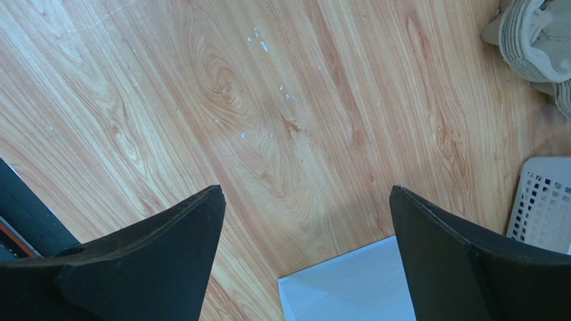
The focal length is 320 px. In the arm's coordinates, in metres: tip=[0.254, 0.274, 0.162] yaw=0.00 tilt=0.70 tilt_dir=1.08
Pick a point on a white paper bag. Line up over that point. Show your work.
White paper bag: pixel (352, 293)
Going straight down, the gripper lands at: (246, 132)
Offset right in the picture ≈ 0.080 m
Offset up in the picture ≈ -0.151 m
Picture right, in the arm's axes = (cos(yaw), sin(yaw)) = (cos(0.00), sin(0.00)) = (1.000, 0.000)
Picture up, in the arm's axes = (-sin(yaw), cos(yaw)) = (0.000, 1.000)
Move = offset right × picture right + offset up × picture up = 0.080 × (1.000, 0.000) + (-0.151) × (0.000, 1.000) = (0.080, -0.151) m
Goal = tip + move = (0.254, 0.274) + (0.080, -0.151) = (0.334, 0.123) m
Length of the move = √(0.080² + (-0.151)²) = 0.171 m
Lined up already (within 0.02 m)? 0.171 ≥ 0.02, so no
